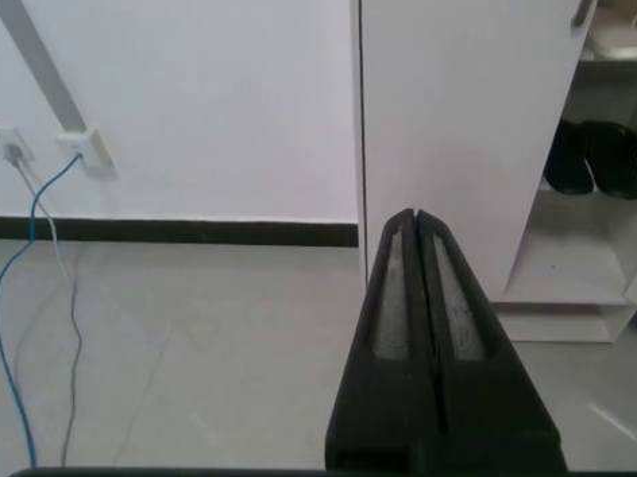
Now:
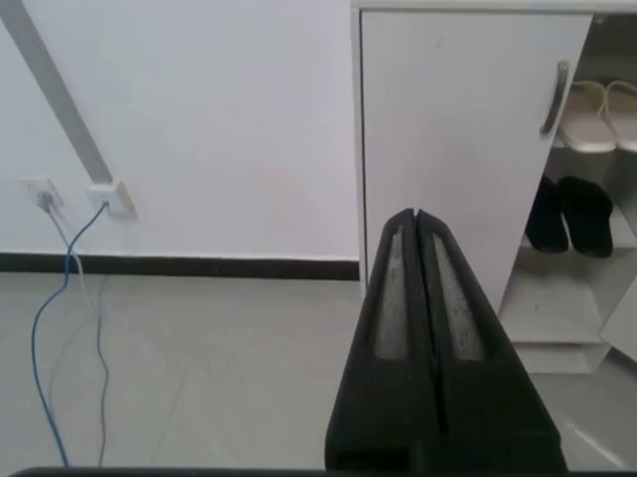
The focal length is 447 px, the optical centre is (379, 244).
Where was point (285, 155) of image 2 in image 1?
[275, 97]
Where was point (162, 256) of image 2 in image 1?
[144, 220]
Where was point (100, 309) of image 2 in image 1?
[75, 276]
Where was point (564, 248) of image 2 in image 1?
[589, 190]
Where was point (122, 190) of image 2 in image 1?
[97, 140]
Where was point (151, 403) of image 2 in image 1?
[128, 374]
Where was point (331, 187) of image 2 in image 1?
[326, 136]
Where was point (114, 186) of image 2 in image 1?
[87, 135]
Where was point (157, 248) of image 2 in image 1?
[137, 210]
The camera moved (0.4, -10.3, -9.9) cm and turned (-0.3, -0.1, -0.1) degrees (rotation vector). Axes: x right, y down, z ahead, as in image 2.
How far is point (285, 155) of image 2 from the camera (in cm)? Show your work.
Match in image 1: (275, 97)
Lens distortion: small
Without the rotation = (275, 97) rotated by (0.3, 0.1, 0.1) degrees = (276, 94)
Shift in y = 94 − 155 = -61 px
Pixels from centre = 94 − 244 = -150 px
Depth = (focal length × move down − pixels from centre × move ahead) / shift = (447 × (-10.3) − (-150) × (-9.9)) / (-61) = (-4604.1 − 1485) / (-61) = -6089.1 / (-61) = 99.8 cm
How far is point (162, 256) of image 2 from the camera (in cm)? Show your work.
Match in image 1: (144, 220)
Lens distortion: small
Without the rotation = (144, 220) rotated by (0.3, 0.1, 0.1) degrees = (145, 217)
Shift in y = 217 − 256 = -39 px
Pixels from centre = 217 − 244 = -27 px
Depth = (focal length × move down − pixels from centre × move ahead) / shift = (447 × (-10.3) − (-27) × (-9.9)) / (-39) = (-4604.1 − 267.3) / (-39) = -4871.4 / (-39) = 124.9 cm
